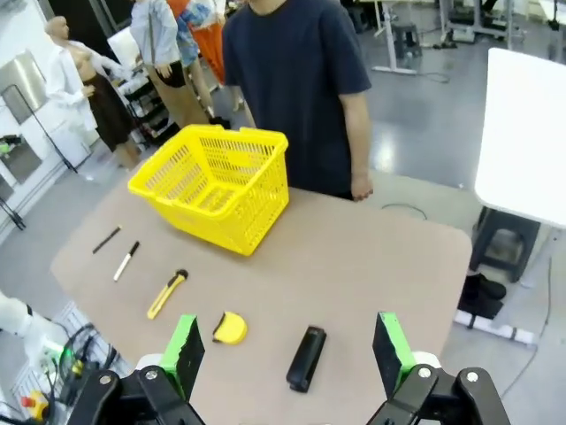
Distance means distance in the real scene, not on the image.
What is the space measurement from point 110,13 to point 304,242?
157.77 inches

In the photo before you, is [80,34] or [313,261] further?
[80,34]

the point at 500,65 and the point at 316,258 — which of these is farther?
the point at 500,65

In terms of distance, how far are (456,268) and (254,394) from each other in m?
0.458

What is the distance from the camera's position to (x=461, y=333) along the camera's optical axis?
51.69 inches

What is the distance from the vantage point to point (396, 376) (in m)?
0.100

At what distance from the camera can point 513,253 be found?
55.72 inches

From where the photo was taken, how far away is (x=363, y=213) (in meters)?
0.731

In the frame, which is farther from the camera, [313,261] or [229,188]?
[229,188]

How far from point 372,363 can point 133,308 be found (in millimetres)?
570

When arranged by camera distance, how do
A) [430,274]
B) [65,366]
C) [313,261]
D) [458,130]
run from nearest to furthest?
[430,274], [313,261], [65,366], [458,130]

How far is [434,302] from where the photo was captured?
1.784 feet

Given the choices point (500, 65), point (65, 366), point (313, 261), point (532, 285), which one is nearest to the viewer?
point (313, 261)

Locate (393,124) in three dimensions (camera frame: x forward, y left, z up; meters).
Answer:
(2.458, -0.910, 0.781)

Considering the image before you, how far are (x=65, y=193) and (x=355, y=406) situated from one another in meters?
3.943

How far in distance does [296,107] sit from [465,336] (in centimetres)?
128.8

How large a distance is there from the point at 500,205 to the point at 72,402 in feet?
4.277

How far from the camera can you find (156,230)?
34.95 inches

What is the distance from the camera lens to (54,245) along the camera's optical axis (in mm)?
2593

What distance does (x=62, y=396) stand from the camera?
69.0 centimetres

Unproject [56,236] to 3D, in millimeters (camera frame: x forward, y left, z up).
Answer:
(2687, 2314, -177)

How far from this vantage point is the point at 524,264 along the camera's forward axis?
4.173ft

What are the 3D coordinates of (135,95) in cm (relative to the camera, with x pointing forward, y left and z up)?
(266.7, 140.2, 117.8)
